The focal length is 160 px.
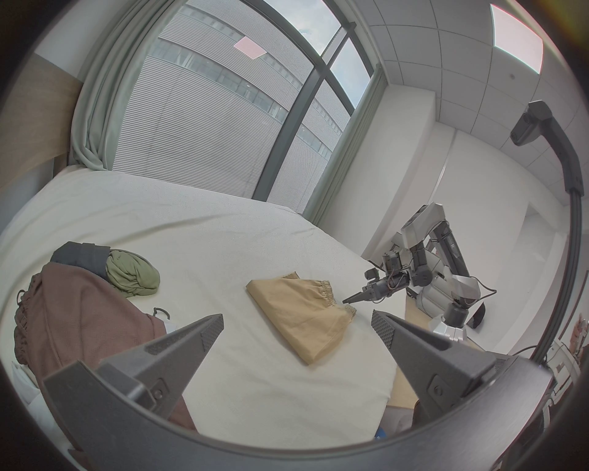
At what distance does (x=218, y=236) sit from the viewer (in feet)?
1.864

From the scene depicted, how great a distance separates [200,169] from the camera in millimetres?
1115

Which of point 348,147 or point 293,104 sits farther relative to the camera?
point 348,147

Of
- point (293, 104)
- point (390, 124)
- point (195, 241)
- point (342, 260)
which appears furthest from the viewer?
point (390, 124)

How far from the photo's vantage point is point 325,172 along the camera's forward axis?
1927 millimetres

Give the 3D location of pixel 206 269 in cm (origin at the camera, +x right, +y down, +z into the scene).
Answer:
(-23.7, 9.1, 39.4)

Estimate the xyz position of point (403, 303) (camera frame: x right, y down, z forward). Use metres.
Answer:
(0.624, 0.387, 0.759)

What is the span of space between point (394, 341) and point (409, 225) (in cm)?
45.1

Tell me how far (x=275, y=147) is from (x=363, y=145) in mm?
1372

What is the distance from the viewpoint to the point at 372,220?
1.982 metres

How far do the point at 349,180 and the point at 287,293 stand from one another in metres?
2.126

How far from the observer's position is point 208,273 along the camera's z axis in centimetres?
38.6

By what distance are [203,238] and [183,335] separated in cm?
52.7

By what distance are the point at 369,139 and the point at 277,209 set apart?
69.14 inches

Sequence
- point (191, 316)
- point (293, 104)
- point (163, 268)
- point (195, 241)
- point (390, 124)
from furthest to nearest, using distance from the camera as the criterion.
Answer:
1. point (390, 124)
2. point (293, 104)
3. point (195, 241)
4. point (163, 268)
5. point (191, 316)

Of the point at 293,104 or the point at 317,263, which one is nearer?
the point at 317,263

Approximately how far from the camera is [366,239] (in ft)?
6.674

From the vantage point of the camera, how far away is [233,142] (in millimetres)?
1192

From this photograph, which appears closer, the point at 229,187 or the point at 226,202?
the point at 226,202

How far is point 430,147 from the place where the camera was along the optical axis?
192.8 centimetres

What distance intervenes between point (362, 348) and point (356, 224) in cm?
191.2

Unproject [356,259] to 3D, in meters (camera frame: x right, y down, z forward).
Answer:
(0.468, 0.178, 1.140)

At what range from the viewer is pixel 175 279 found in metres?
0.312
